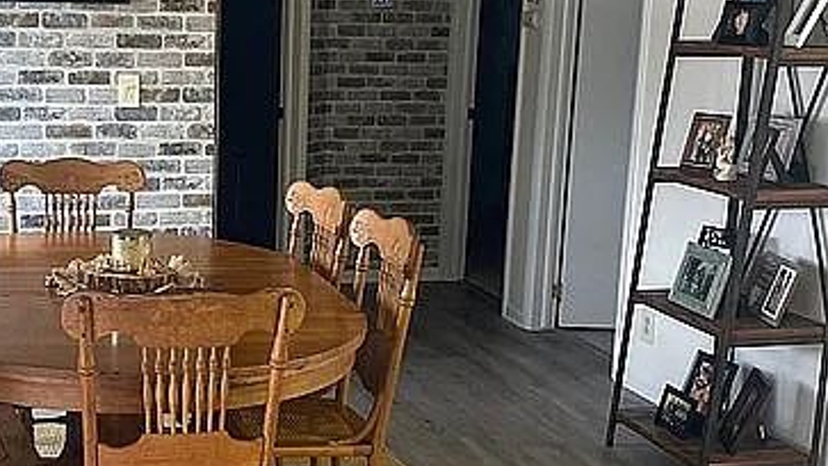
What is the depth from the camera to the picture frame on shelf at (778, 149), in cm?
436.7
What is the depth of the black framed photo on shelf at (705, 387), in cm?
457.0
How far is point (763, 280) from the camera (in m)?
4.469
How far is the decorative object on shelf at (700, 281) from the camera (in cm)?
453.9
